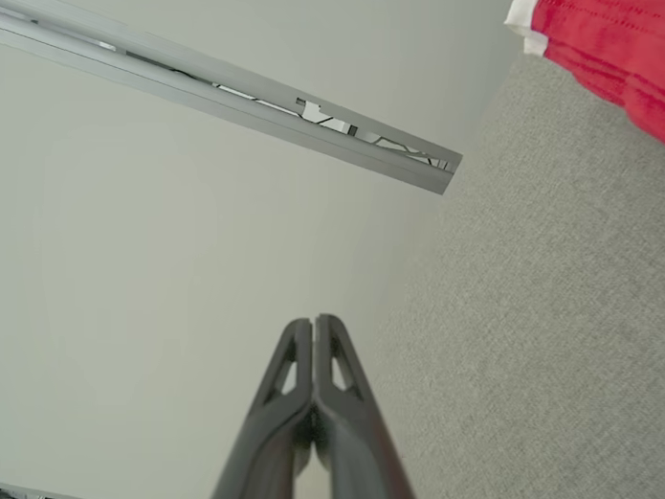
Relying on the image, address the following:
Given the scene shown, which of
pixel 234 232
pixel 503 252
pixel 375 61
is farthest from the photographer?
pixel 234 232

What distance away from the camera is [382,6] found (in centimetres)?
65.1

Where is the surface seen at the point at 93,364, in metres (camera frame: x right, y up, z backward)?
(-0.463, -0.221, -0.873)

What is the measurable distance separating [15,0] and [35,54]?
0.065 m

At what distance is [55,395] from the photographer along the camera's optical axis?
893 millimetres

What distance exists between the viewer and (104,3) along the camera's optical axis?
2.101 feet

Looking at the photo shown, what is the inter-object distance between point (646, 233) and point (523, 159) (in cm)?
12.7

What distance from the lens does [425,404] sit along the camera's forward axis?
1.057ft

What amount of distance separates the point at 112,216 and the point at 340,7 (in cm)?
46.3

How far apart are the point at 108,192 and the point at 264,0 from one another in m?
0.365

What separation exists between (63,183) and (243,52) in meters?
0.339

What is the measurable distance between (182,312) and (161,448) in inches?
14.49

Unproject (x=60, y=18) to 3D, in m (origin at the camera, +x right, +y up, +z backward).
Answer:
(-0.362, 0.307, -0.629)

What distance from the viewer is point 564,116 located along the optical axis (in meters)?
0.289

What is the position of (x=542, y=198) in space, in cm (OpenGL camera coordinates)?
(12.0, 2.9, -28.0)

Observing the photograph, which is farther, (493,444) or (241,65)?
(241,65)

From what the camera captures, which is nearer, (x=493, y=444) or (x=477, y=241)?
(x=493, y=444)

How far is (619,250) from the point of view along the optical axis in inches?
8.32

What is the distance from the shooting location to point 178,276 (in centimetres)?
80.9

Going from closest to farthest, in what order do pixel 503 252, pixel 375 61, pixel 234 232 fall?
pixel 503 252 < pixel 375 61 < pixel 234 232

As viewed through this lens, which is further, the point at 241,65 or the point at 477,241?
the point at 241,65

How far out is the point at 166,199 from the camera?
749mm

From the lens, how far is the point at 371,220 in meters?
0.775
